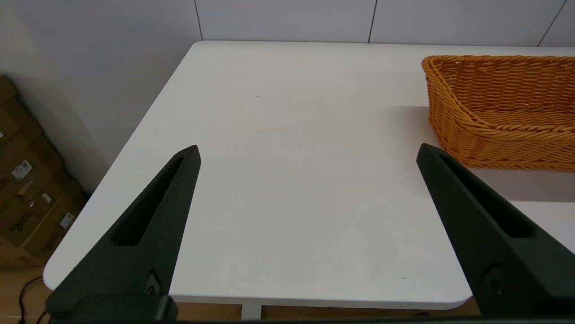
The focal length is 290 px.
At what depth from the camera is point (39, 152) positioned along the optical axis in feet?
2.964

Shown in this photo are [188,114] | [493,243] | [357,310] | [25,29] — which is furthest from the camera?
[25,29]

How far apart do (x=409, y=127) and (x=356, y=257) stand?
0.257 meters

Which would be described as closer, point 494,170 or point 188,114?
point 494,170

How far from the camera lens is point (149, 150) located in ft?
1.337

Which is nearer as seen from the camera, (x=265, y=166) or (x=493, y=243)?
(x=493, y=243)

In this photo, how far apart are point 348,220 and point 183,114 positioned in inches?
12.30

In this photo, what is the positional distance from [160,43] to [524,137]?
0.720m

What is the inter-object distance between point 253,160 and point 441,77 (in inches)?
11.17

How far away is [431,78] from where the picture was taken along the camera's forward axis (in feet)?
1.341

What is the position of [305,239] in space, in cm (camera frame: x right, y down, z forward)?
(1.4, 8.0, 31.5)

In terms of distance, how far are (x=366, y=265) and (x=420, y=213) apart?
10.2 centimetres

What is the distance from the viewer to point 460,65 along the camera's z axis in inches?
17.79

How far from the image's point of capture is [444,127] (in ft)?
1.311

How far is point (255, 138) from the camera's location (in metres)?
0.433

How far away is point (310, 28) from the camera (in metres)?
0.662

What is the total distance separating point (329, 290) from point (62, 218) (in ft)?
3.704

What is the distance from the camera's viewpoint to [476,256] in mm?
84

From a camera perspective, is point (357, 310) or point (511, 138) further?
point (511, 138)

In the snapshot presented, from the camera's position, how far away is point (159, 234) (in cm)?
7.9

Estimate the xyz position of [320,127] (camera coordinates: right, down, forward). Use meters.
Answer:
(0.045, -0.060, 0.456)

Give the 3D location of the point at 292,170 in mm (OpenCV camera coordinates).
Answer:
(1, 6, 388)

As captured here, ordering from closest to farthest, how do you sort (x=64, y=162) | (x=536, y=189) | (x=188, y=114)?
(x=536, y=189) < (x=188, y=114) < (x=64, y=162)
